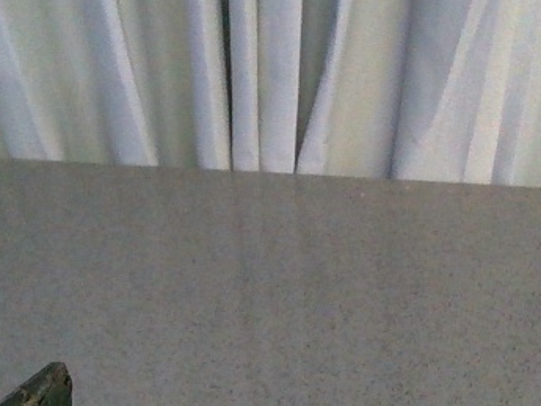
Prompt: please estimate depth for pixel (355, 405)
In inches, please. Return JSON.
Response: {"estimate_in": 15.3}

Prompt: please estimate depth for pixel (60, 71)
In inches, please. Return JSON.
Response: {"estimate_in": 28.1}

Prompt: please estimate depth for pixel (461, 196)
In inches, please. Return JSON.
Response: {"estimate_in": 24.6}

